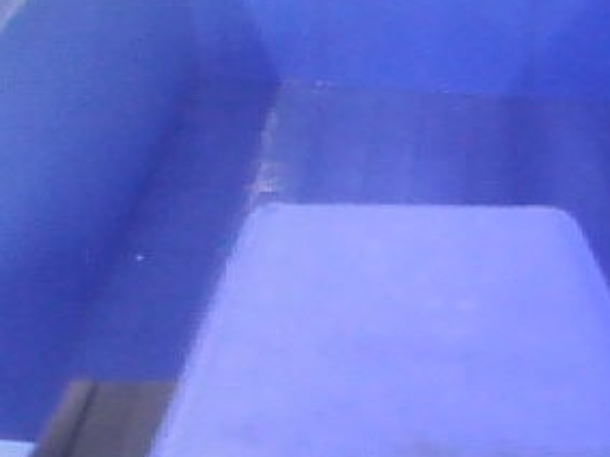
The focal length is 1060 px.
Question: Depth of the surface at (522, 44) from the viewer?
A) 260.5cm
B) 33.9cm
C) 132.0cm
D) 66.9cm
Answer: D

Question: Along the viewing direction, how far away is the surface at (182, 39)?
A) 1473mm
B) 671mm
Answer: B

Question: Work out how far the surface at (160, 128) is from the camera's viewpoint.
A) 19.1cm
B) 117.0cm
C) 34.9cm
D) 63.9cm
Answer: D

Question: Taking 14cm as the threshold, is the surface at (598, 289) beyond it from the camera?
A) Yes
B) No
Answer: B

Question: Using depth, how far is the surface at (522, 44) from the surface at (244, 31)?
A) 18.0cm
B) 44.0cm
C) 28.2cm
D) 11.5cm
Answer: A

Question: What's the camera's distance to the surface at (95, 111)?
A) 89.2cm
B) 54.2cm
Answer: B

